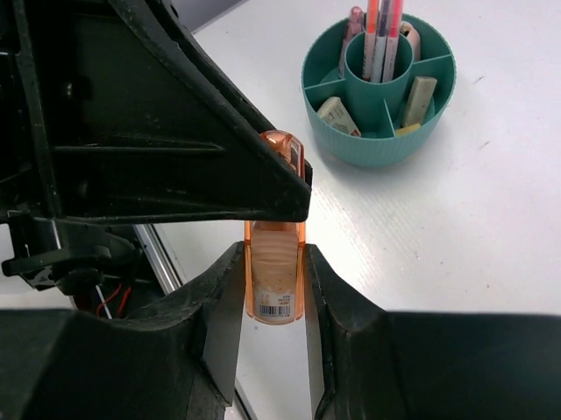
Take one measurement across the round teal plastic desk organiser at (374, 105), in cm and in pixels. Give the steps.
Actual span ≈ 14.5 cm
Edges: (304, 97), (453, 85)
Span in the image = √((453 - 304)² + (97 - 85)²) = 149 px
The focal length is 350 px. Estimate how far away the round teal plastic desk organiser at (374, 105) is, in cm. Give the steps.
Depth = focal length · actual span / span in the image = 350 · 14.5 / 149 = 34.1 cm
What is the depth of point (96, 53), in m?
0.096
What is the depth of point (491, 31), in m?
0.433
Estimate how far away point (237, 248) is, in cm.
13.5
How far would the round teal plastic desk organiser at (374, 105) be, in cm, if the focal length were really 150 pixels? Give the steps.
Depth = focal length · actual span / span in the image = 150 · 14.5 / 149 = 14.6 cm
